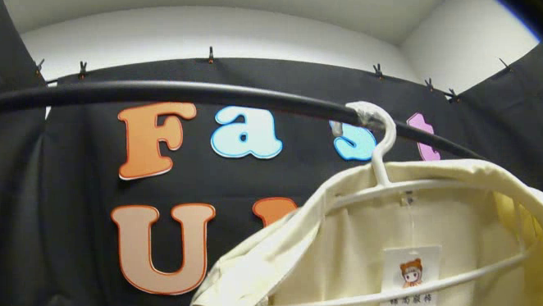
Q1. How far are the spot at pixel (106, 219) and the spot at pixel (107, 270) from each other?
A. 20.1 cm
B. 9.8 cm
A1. A

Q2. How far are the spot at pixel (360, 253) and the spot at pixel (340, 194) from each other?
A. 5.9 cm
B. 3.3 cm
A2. A

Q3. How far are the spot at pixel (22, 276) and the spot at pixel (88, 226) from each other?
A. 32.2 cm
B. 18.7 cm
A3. A

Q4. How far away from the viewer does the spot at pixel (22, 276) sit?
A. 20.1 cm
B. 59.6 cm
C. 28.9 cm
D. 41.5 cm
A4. D

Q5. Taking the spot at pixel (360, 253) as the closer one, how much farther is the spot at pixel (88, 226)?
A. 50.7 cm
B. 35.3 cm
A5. A

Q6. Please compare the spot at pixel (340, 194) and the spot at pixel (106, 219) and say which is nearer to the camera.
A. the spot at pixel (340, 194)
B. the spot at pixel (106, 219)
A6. A

